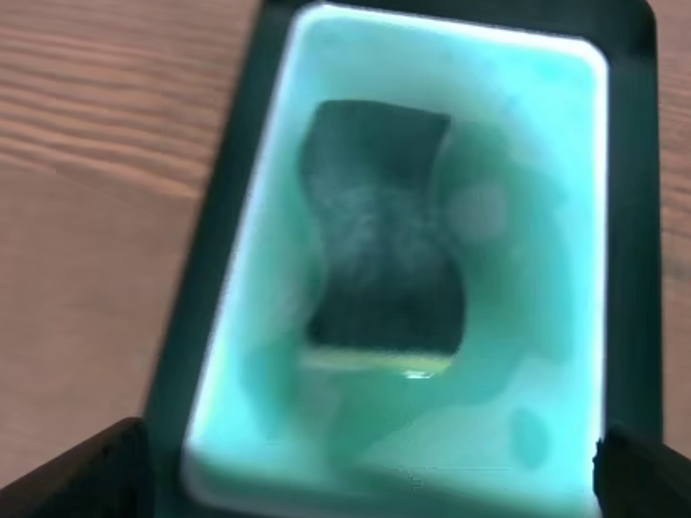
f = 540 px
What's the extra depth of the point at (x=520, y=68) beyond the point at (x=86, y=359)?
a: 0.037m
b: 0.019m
a
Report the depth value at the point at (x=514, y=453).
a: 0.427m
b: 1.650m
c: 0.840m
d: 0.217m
d
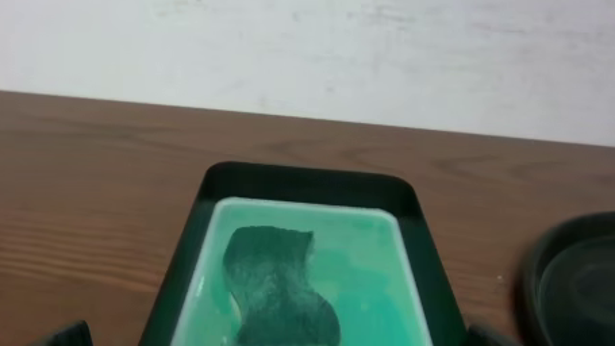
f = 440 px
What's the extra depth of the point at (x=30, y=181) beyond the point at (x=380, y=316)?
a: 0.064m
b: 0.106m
b
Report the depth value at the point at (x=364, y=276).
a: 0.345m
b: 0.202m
a
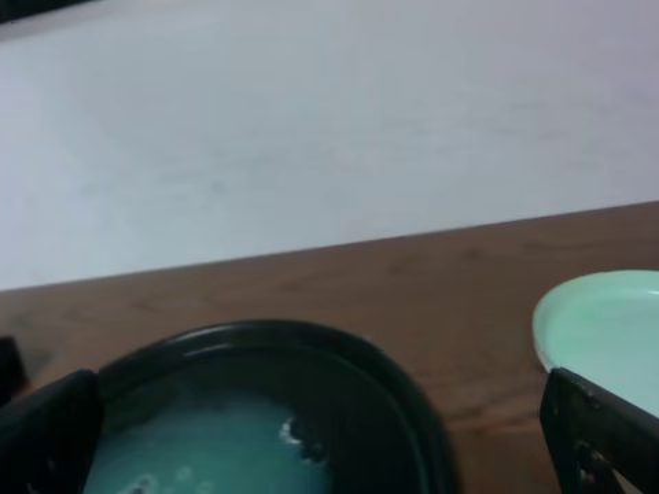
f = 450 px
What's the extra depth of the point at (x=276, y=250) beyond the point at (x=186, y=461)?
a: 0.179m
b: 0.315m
b
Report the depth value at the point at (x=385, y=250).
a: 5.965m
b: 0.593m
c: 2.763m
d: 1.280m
b
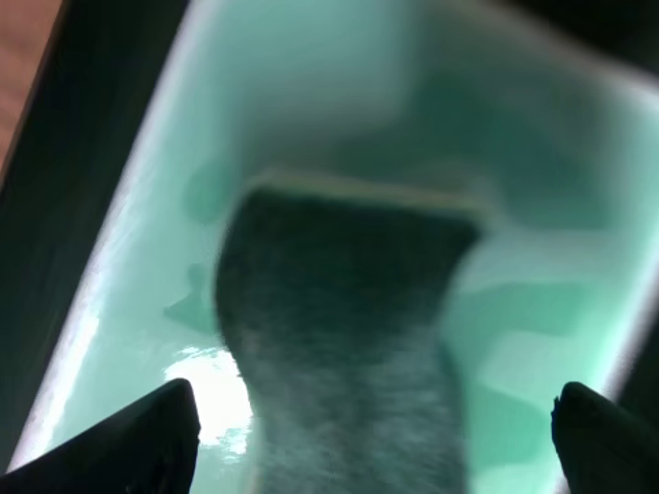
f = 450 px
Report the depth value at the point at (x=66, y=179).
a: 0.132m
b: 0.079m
a
